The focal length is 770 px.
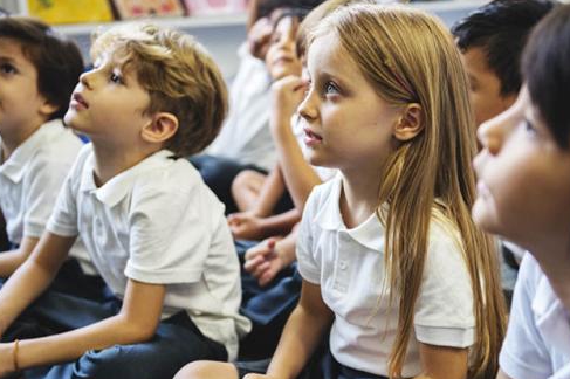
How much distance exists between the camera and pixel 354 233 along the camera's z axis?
3.31 feet

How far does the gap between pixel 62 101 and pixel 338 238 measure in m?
0.80

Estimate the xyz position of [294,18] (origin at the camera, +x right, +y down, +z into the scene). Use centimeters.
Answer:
(2, -41, 184)

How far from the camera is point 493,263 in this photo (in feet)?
3.39

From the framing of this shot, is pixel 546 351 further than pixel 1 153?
No

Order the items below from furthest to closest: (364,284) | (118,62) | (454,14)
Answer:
(454,14), (118,62), (364,284)

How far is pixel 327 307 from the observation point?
116 cm

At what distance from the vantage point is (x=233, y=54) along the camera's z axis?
2818 mm

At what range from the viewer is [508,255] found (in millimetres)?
1500

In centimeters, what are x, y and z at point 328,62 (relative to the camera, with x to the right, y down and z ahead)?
(6, -16, 99)

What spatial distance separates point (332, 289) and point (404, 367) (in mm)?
141

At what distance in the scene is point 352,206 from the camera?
3.48ft

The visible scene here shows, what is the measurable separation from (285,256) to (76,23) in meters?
1.33

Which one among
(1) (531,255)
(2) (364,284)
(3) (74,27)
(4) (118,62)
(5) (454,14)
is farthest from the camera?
(5) (454,14)

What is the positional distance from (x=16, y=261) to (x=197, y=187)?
0.46 meters

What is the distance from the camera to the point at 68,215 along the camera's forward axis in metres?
1.33

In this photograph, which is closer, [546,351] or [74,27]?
[546,351]

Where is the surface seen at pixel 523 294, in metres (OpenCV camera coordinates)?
(0.25, 0.11, 0.81)

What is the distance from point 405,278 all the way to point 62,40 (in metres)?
0.97

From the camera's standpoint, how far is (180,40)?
1323 mm

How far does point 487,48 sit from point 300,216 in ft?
1.68

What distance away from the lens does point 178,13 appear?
258 cm

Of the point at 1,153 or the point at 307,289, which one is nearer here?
the point at 307,289
